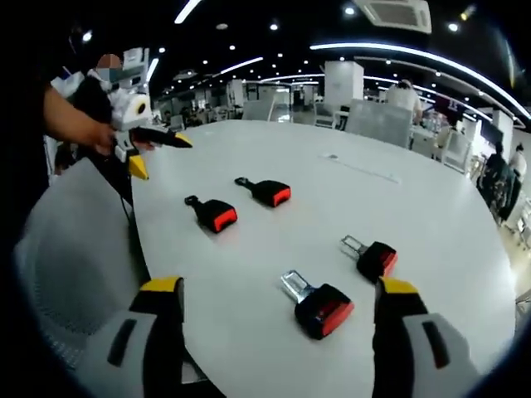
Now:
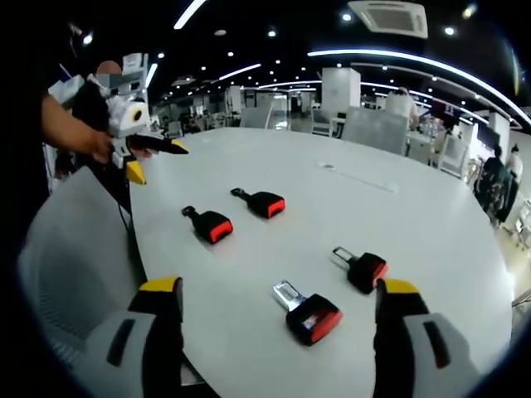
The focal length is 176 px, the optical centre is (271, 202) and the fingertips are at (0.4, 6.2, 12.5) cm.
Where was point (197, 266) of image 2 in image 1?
[200, 256]
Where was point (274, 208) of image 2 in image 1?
[279, 197]
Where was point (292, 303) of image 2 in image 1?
[301, 294]
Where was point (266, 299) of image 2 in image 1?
[273, 290]
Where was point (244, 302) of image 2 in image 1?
[250, 293]
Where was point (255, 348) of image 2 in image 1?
[261, 342]
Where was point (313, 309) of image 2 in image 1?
[323, 300]
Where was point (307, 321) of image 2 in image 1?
[317, 314]
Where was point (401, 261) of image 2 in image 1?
[409, 252]
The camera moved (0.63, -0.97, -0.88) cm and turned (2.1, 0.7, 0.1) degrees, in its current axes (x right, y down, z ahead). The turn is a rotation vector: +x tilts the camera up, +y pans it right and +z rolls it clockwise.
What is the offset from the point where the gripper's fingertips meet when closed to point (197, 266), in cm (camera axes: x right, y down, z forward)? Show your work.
In image 1: (200, 256)
Lens distortion: too large to triangulate
Estimated depth ≈ 23.8 cm
Right of the camera ≈ -11.4 cm
Down from the camera ≈ 9.8 cm
From the fingertips = (right, down, depth) − fingertips = (-11.4, 9.8, 23.8) − (0.4, 6.2, 12.5) = (-11.8, 3.6, 11.3) cm
Is that point where the fingertips would close? no
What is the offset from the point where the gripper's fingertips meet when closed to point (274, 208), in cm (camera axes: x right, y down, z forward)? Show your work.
In image 1: (279, 197)
Lens distortion: small
Corrected for the turn = (279, 197) rotated by (-2.1, -0.7, -0.1) degrees = (277, 203)
Disparity in y = 203 − 208 = -5 px, too small to triangulate
Estimated depth ≈ 33.5 cm
Right of the camera = (x − centre x) × depth / focal length = (274 − 271) × 33.5 / 176 = 0.6 cm
Down from the camera = (y − centre y) × depth / focal length = (208 − 202) × 33.5 / 176 = 1.1 cm
From the fingertips = (right, down, depth) − fingertips = (0.6, 1.1, 33.5) − (0.4, 6.2, 12.5) = (0.2, -5.1, 21.0) cm
Is that point where the fingertips would close? no
